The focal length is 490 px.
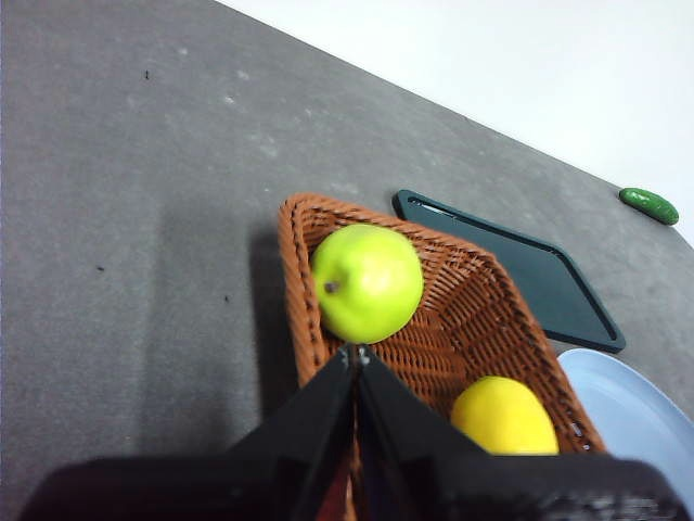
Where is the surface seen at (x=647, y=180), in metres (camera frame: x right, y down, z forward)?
(0.629, -0.174, 1.065)

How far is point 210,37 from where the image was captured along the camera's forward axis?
1.913 ft

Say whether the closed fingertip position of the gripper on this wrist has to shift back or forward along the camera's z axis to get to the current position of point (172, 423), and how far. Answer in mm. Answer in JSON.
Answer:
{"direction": "forward", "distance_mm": 110}

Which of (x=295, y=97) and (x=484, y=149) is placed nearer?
(x=295, y=97)

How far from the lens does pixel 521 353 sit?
35.0 centimetres

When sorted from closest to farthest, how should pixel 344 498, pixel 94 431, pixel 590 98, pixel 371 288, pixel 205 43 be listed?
pixel 344 498, pixel 94 431, pixel 371 288, pixel 205 43, pixel 590 98

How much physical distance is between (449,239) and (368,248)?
12.0cm

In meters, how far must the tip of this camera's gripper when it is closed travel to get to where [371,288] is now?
0.14

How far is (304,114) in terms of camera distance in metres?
0.56

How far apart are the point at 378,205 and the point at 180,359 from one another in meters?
0.29

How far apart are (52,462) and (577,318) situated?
1.639 feet

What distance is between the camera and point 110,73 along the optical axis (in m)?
0.43

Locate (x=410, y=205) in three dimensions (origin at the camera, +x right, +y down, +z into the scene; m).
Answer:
(0.060, -0.061, 0.533)

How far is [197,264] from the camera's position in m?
0.32

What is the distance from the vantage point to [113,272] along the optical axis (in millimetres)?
286

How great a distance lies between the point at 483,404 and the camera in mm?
281

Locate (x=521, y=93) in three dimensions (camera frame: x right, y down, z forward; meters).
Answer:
(0.292, -0.295, 0.870)

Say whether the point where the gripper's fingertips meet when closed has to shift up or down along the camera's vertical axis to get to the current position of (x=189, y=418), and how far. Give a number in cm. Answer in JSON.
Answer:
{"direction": "down", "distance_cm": 5.2}

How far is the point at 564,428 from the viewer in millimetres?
311

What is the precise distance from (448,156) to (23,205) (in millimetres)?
537

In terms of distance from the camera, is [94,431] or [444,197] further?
[444,197]

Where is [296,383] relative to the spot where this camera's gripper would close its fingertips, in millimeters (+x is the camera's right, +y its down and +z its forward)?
(-35, 47, 164)

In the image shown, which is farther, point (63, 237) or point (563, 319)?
point (563, 319)

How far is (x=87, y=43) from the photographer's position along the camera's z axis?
440mm

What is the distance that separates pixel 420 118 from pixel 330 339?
1.738ft

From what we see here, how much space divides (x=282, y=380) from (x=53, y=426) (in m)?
0.12

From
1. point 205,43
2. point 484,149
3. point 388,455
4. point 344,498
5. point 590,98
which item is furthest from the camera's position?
point 590,98
